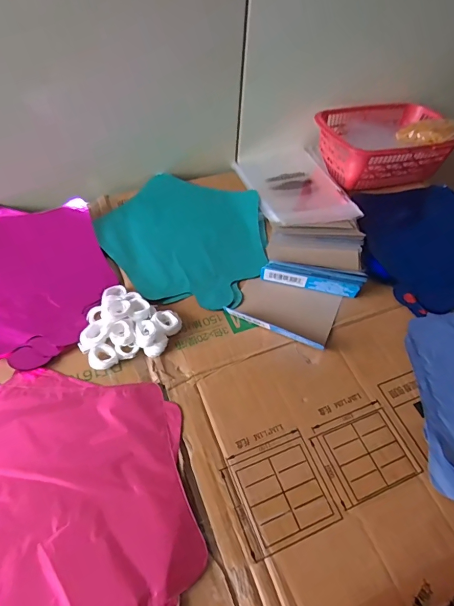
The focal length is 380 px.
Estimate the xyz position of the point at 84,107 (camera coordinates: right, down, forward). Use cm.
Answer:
(-25.2, -34.5, 68.0)

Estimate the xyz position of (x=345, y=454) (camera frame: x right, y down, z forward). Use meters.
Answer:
(0.110, 0.141, 0.358)

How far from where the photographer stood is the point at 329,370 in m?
0.408

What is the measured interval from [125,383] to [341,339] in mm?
238

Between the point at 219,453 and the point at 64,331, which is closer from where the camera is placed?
the point at 219,453

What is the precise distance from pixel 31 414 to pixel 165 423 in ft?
0.413

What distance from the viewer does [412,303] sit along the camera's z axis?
1.534 ft

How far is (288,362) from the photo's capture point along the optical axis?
40.6 centimetres

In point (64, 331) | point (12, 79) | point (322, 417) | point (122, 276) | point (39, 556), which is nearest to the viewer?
point (39, 556)

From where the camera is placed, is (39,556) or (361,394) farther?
(361,394)

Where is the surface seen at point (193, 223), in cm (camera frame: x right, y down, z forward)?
(-4.7, -11.1, 54.1)

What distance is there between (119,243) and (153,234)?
48 mm

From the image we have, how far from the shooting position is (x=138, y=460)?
1.108ft

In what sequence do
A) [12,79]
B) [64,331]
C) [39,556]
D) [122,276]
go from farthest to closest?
[12,79]
[122,276]
[64,331]
[39,556]

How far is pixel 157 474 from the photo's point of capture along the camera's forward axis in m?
0.332

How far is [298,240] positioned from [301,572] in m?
0.371

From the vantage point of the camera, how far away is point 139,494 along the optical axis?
32.3 cm

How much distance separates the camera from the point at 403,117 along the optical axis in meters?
0.684

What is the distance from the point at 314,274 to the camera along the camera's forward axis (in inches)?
17.80

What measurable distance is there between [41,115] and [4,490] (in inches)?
24.43

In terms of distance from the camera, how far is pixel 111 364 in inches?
15.35

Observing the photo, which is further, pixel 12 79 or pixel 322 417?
pixel 12 79

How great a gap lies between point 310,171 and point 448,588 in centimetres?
55.3
